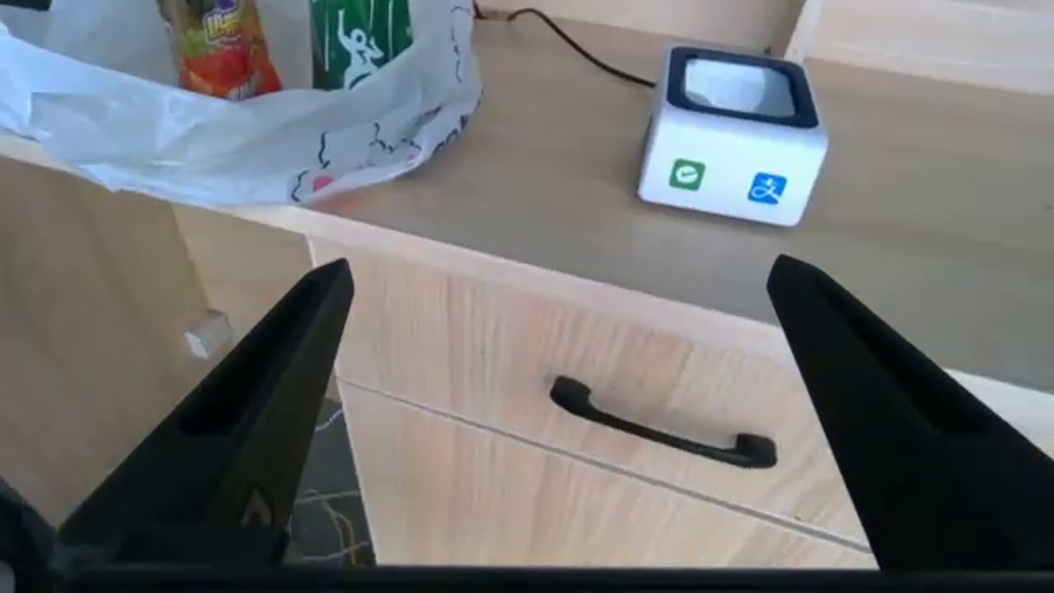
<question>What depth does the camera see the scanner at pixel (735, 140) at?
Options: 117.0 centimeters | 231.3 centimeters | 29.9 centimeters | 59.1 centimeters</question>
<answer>29.9 centimeters</answer>
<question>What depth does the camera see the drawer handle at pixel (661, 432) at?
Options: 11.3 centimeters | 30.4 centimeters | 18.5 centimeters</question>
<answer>30.4 centimeters</answer>
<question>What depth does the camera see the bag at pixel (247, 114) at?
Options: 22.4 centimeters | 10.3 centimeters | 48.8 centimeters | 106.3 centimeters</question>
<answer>22.4 centimeters</answer>
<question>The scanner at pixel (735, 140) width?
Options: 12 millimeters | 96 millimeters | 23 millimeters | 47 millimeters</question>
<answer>96 millimeters</answer>
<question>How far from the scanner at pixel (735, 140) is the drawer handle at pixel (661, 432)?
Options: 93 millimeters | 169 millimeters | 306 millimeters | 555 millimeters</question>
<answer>169 millimeters</answer>
